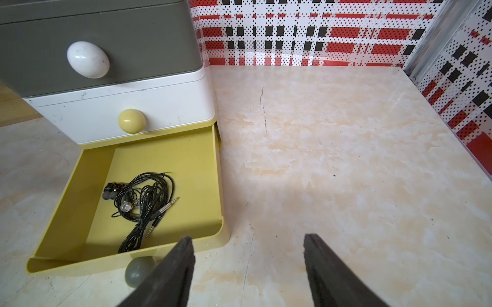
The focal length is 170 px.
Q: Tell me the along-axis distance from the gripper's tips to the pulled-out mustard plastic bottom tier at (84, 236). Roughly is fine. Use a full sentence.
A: For the fingertips to be even with the pulled-out mustard plastic bottom tier at (84, 236), the arm must advance 97 millimeters.
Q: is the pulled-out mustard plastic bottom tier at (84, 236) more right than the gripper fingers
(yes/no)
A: no
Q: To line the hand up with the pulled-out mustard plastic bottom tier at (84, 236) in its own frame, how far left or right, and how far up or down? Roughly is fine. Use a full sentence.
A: The alignment correction needed for the pulled-out mustard plastic bottom tier at (84, 236) in the tool frame is 223 millimeters to the left and 113 millimeters down.
